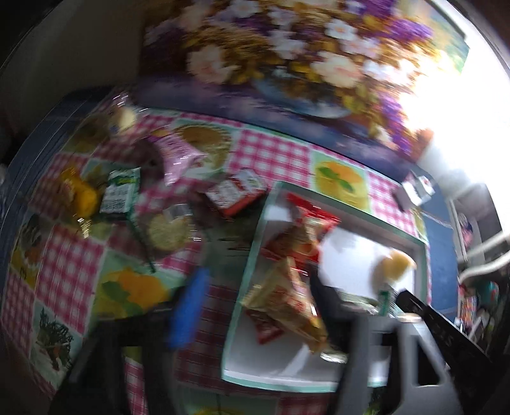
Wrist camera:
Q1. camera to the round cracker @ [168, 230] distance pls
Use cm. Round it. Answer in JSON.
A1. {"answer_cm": 20}

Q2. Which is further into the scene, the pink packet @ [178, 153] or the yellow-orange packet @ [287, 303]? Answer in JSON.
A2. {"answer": "pink packet"}

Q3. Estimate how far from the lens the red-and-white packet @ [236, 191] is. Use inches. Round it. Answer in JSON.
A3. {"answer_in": 9}

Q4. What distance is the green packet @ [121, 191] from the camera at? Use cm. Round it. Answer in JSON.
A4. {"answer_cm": 20}

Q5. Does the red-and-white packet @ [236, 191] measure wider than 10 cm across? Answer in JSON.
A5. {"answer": false}

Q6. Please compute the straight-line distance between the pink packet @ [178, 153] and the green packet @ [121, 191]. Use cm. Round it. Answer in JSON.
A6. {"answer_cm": 9}

